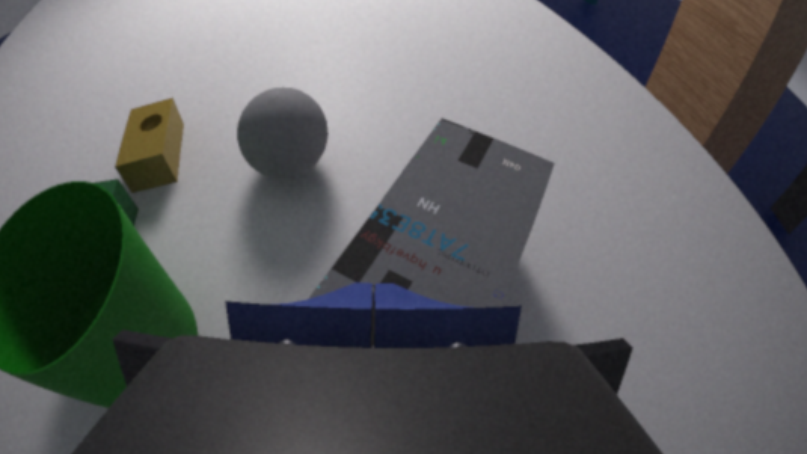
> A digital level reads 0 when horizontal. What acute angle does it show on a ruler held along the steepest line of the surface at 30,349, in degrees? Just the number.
87
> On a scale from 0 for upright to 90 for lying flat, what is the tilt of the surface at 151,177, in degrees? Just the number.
0
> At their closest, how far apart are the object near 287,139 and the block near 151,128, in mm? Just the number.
62
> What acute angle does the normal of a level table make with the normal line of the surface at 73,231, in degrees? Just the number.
87
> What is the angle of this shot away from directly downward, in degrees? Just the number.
34
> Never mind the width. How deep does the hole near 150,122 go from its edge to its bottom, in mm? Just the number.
8
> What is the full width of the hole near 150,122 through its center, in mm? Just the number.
22
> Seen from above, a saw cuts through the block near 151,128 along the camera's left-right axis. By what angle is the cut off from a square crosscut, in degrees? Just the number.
22
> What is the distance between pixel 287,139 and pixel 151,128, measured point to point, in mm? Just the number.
146
